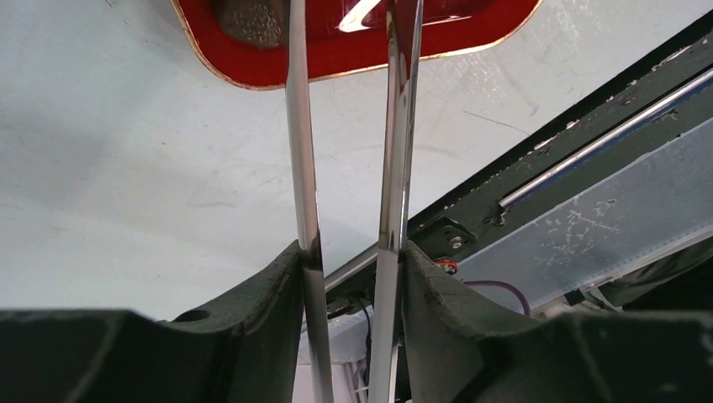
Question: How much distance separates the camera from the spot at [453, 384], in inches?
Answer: The depth is 2.4 in.

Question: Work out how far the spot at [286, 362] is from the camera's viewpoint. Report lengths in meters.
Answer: I'd estimate 0.090 m.

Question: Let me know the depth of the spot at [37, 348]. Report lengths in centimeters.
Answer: I'd say 3.2 cm.

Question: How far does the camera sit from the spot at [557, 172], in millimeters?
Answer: Roughly 341 mm from the viewpoint.

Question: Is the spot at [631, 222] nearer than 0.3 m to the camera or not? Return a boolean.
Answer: False

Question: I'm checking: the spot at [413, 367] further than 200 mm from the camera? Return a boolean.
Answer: False

